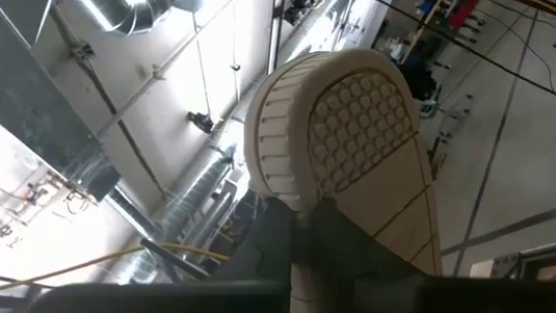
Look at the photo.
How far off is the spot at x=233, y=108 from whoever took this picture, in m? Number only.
5.175
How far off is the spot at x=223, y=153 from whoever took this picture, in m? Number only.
5.163
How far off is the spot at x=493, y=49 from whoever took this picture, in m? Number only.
4.281
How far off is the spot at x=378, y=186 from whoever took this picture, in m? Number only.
0.128
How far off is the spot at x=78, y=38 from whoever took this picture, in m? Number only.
2.499
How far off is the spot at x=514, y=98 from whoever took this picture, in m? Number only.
3.326
